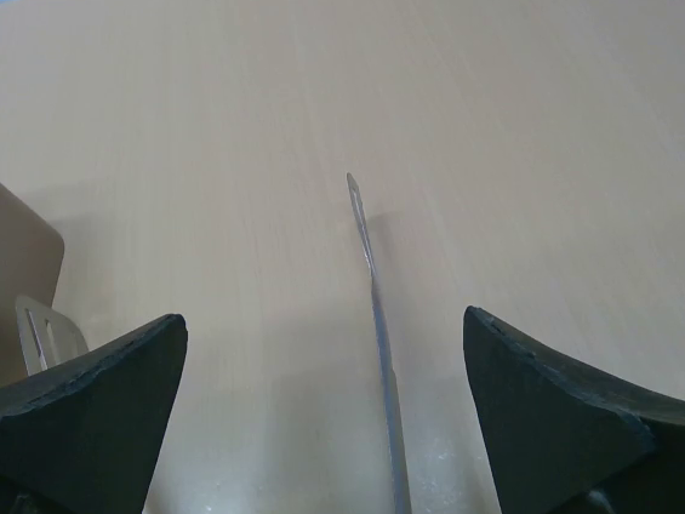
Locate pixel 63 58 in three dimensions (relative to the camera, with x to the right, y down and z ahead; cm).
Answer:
(-19.8, -14.1, 33.7)

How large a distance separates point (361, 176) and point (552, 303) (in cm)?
10.7

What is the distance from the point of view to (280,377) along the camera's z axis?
7.60 inches

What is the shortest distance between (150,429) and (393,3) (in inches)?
11.73

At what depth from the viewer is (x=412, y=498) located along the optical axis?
0.164 m

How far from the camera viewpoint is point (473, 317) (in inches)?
5.49

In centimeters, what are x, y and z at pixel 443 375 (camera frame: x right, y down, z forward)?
(3.9, 4.6, 18.4)

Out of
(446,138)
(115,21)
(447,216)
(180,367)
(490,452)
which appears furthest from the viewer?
(115,21)

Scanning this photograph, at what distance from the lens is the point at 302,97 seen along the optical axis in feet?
0.914

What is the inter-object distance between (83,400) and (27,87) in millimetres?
323

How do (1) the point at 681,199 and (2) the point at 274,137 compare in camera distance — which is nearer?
(1) the point at 681,199

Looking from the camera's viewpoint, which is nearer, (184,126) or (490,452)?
(490,452)

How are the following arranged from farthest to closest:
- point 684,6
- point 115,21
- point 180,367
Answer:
1. point 115,21
2. point 684,6
3. point 180,367

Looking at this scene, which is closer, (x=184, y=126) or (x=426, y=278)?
(x=426, y=278)

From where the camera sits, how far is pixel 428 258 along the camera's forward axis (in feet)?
0.696

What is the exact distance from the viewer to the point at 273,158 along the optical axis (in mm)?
257

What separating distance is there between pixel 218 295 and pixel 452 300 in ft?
0.340

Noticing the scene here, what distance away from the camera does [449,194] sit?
0.750ft

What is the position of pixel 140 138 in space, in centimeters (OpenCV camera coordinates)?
(-11.9, -7.0, 28.1)

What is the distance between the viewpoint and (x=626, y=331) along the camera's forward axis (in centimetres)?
18.4

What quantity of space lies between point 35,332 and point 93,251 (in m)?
0.056

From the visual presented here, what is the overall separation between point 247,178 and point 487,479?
0.177 metres

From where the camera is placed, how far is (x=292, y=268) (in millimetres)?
219
